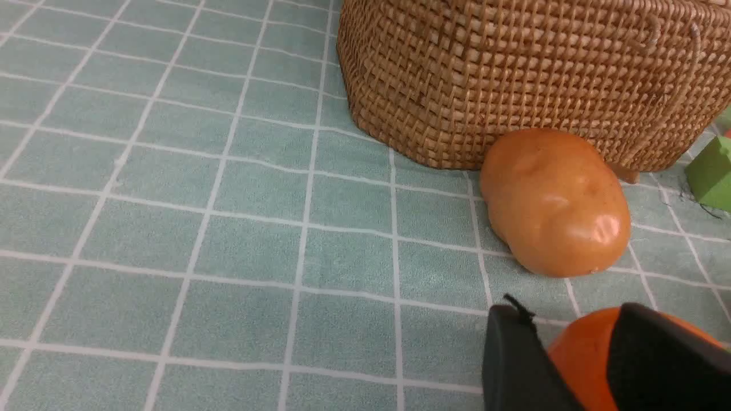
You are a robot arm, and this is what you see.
What's the distance from my viewpoint to the round orange fruit at pixel (582, 353)? Round it.
~7 inches
Please compute the straight-line distance between point (180, 176) and the round orange fruit at pixel (582, 353). Round it.
~8 inches
What's the depth to point (248, 77)? Round it.
~14 inches
Which sits in front relative to the camera, point (683, 379) or point (103, 162)?
point (683, 379)
Point (389, 87) vs point (32, 390), which is nearer the lens?
point (32, 390)
Estimate depth: point (409, 236). Round it.
~11 inches
Estimate how far point (248, 77) lies from point (32, 390) in the physical scene. Round it.
~9 inches
I'd like the distance from the camera to point (180, 176). Round it.
~11 inches
